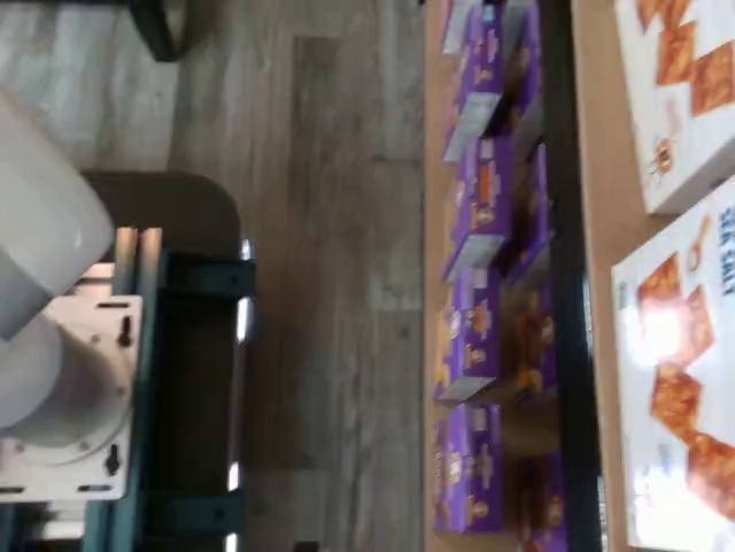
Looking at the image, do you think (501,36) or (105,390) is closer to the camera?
(105,390)

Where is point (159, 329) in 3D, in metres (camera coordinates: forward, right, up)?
(0.716, -0.225, -0.042)

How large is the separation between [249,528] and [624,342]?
80.2cm

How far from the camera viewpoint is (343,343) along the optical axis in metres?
1.115

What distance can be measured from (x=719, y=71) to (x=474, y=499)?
1.892 feet

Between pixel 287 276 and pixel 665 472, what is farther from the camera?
pixel 287 276

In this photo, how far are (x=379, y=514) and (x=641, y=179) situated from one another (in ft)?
2.524

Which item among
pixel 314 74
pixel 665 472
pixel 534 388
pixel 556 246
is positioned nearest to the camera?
pixel 665 472

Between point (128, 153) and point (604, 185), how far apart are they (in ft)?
3.239

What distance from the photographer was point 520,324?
1.007 metres

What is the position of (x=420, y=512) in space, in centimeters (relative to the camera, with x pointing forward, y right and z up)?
(104.4, 6.6, -33.5)

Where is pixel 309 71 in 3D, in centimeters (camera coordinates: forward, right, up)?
(127.2, -12.4, 39.6)

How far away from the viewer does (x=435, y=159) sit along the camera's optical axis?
1.153 metres

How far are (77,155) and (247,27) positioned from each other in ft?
1.274

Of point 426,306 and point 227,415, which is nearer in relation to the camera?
point 227,415

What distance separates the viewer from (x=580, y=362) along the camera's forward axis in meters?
0.395

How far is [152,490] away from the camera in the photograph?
0.696 metres

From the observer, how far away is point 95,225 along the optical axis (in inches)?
16.21

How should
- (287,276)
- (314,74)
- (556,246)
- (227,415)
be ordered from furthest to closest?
(314,74) → (287,276) → (227,415) → (556,246)

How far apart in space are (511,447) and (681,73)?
2.421 feet

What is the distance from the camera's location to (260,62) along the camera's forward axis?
1271 millimetres

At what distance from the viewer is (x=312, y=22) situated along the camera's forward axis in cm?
130.6

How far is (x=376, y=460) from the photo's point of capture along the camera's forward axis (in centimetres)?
106.1
